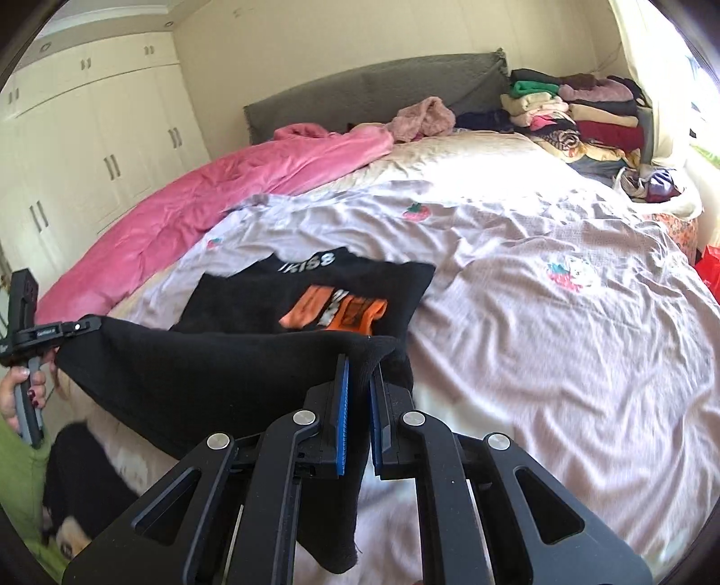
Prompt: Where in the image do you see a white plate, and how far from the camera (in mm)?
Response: Not in view

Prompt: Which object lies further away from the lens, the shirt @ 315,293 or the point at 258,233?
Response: point at 258,233

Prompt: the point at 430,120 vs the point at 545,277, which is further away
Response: point at 430,120

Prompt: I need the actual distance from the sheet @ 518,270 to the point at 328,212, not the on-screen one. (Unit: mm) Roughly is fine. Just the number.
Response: 411

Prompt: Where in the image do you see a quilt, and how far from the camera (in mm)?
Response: 203,203, 861 mm

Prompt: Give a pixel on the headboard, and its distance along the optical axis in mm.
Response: 360,90, 1648 mm

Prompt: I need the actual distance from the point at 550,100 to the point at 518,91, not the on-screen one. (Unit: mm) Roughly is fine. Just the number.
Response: 213

